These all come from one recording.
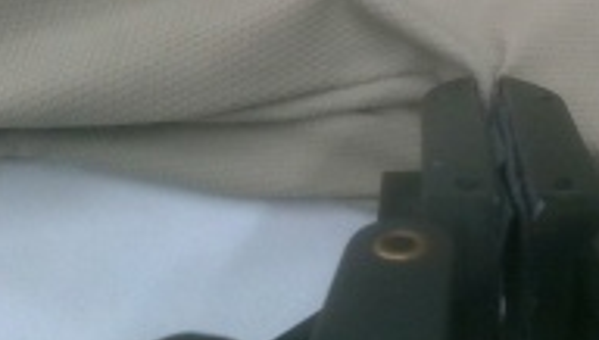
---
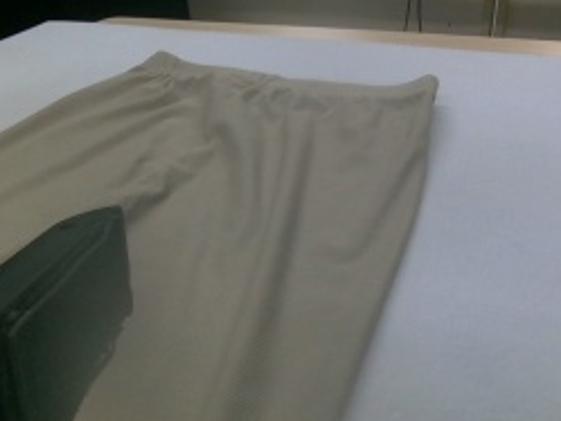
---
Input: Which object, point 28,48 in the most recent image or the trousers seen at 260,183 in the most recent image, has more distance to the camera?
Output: point 28,48 in the most recent image
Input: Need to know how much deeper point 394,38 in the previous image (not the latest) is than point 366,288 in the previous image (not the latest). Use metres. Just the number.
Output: 0.042
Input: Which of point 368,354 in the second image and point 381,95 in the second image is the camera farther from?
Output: point 381,95 in the second image
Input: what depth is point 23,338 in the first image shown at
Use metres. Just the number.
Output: 0.100
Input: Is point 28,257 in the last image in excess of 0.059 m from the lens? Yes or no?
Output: Yes.
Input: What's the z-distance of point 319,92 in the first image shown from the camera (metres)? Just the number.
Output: 0.105
